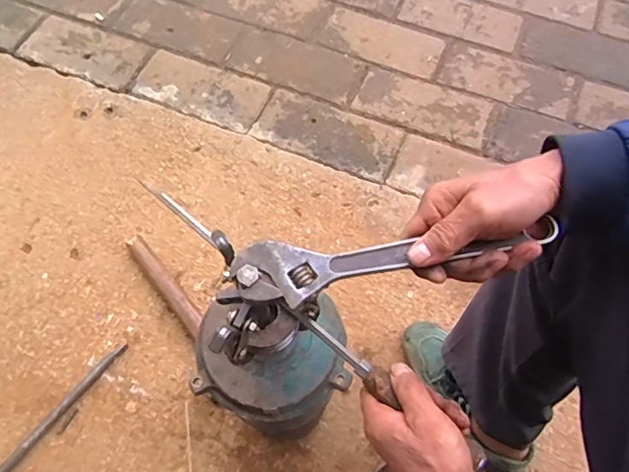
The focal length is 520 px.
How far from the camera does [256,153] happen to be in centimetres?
106.1

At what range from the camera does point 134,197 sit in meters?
1.008

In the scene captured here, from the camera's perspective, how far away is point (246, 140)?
107.8 centimetres

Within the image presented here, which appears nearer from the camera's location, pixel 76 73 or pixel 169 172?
pixel 169 172

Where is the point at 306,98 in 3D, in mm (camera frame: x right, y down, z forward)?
(-18, -298, 1131)

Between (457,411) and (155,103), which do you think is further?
(155,103)

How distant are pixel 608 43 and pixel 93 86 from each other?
119.8cm

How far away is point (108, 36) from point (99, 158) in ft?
1.151

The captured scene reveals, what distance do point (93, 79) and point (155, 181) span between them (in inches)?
12.48

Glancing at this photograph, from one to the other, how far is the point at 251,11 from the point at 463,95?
550mm

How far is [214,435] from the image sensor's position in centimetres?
81.8

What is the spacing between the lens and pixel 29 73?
1.164 m

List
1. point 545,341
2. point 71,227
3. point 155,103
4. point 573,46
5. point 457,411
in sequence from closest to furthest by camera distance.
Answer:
point 457,411
point 545,341
point 71,227
point 155,103
point 573,46

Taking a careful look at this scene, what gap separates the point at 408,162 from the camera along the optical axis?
1.074m

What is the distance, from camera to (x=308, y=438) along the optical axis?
816mm

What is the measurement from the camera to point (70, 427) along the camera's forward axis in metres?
0.820

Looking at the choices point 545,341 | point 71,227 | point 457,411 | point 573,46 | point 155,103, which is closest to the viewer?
point 457,411

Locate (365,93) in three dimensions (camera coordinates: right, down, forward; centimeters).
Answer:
(11.3, -31.6, 115.4)

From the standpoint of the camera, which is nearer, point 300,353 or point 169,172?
point 300,353

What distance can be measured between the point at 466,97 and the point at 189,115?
605 millimetres

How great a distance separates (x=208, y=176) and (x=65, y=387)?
454 mm

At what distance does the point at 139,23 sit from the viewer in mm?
1237

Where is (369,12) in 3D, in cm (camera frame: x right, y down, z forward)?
(13.5, -54.7, 127.3)
